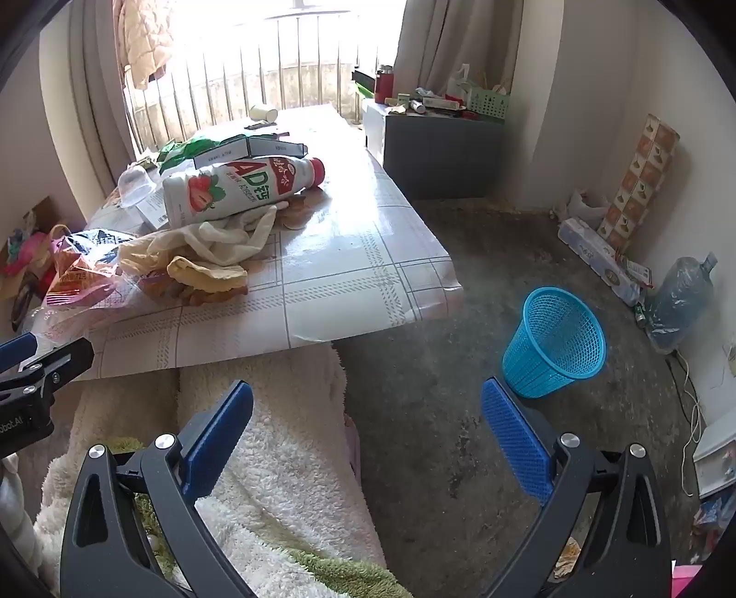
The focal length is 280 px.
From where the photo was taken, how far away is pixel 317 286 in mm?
233

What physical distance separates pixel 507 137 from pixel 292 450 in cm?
146.9

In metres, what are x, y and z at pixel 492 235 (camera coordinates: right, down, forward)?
(0.530, -0.288, 1.068)

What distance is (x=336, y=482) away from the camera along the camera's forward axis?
0.188 m

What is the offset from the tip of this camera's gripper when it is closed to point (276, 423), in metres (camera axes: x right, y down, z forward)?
(-0.068, 0.054, 0.065)

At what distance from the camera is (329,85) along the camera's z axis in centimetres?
171.1

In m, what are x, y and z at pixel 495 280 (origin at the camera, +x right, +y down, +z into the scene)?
(0.452, -0.084, 0.907)

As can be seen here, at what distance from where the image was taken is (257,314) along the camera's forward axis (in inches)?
8.46

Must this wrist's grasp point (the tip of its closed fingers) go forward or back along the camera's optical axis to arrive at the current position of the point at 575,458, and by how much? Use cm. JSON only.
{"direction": "back", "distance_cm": 7.7}

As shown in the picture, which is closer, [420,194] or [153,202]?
[153,202]

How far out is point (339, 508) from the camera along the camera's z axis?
0.566 feet

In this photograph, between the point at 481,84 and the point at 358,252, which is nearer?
the point at 358,252

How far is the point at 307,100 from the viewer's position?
5.855ft

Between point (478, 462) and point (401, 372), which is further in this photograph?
point (401, 372)

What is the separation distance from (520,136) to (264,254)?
4.288 feet

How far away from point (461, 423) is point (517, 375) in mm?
184

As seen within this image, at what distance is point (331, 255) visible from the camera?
0.845ft

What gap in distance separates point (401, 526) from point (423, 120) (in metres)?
1.247

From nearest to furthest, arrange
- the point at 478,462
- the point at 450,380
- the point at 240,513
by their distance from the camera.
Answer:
the point at 240,513, the point at 478,462, the point at 450,380

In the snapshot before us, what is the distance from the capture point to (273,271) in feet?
0.802

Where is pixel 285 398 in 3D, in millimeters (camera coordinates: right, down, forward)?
(-63, 75, 211)

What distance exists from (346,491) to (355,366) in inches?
20.45

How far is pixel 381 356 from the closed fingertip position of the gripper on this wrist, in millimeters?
610

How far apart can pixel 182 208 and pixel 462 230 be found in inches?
41.40

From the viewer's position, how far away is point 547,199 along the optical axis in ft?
3.803

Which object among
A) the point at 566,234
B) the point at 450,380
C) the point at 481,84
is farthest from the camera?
the point at 566,234

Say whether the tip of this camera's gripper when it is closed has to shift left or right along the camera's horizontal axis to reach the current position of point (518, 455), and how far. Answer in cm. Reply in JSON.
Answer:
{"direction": "right", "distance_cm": 4.9}
